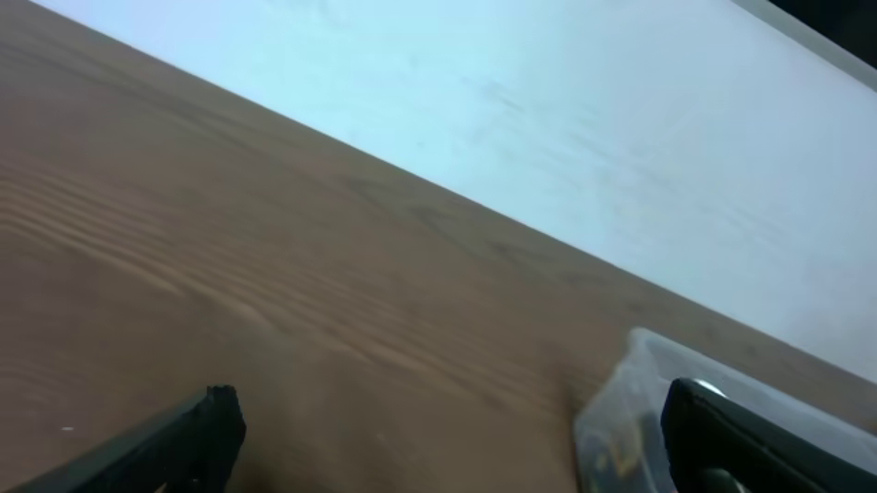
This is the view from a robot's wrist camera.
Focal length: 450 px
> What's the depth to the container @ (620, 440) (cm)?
29.2
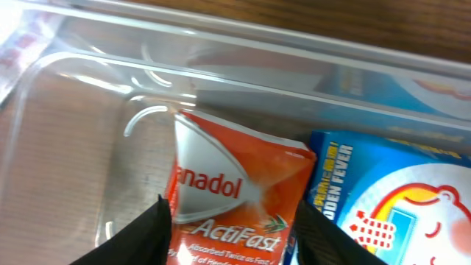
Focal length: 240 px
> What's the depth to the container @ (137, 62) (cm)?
14.9
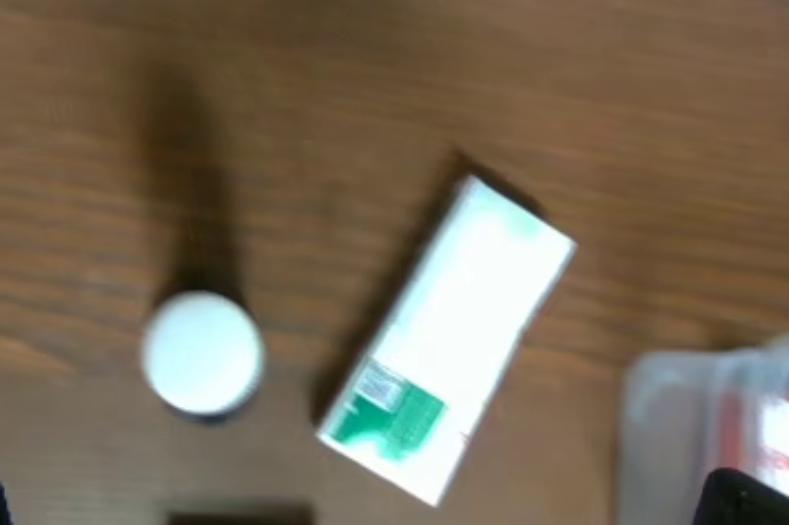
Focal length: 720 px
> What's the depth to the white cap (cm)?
17.8
